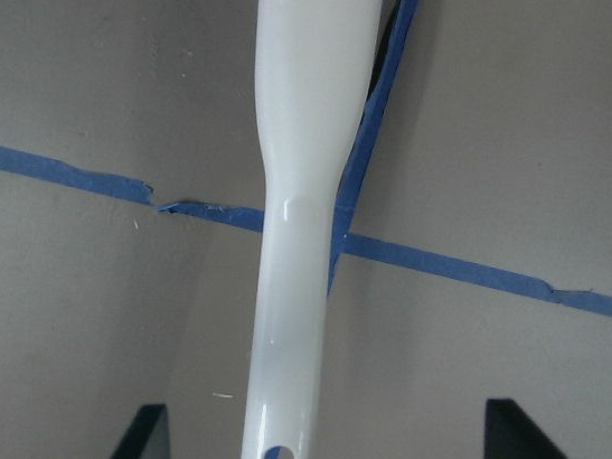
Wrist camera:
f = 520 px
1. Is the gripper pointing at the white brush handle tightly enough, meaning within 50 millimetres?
No
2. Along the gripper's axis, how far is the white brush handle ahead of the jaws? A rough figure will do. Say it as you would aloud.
Eight millimetres
